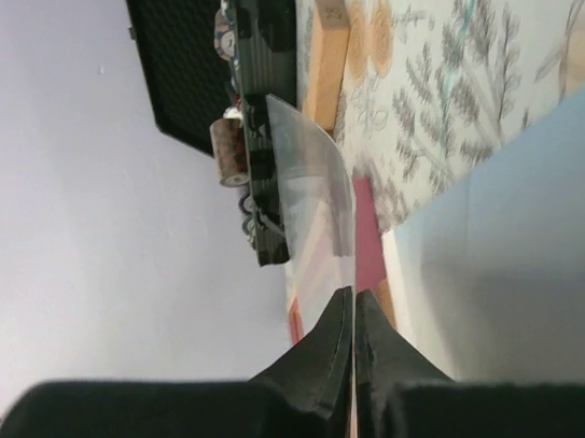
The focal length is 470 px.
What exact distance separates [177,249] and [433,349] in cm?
82.7

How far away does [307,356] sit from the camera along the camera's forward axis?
8.6 cm

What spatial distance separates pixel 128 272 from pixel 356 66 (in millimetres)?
809

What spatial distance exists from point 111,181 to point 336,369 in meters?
0.865

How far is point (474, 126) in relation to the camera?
0.373 ft

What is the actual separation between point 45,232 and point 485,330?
0.921 m

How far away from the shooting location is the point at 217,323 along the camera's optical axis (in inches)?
39.49

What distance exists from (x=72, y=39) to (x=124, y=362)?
0.619m

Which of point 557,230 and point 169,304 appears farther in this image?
point 169,304

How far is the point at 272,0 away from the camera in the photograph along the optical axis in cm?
39.9

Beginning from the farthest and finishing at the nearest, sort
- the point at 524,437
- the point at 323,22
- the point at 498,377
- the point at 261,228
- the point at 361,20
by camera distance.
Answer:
the point at 261,228
the point at 323,22
the point at 361,20
the point at 498,377
the point at 524,437

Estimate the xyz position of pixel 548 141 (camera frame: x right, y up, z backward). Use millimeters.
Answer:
(48, 15, -82)

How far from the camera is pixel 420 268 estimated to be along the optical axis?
15.6 centimetres

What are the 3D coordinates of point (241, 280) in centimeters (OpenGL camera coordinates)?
(-10.0, -12.7, -97.4)

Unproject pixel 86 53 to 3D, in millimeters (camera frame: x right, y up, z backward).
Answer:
(-323, 263, -802)

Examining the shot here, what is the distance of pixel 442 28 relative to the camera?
12.9 centimetres

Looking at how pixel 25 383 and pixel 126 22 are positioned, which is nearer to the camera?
pixel 126 22

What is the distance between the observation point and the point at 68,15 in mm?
781

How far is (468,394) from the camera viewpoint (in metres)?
0.031

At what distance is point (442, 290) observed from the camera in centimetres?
13.9

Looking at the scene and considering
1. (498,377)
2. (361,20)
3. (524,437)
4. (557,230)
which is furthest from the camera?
(361,20)
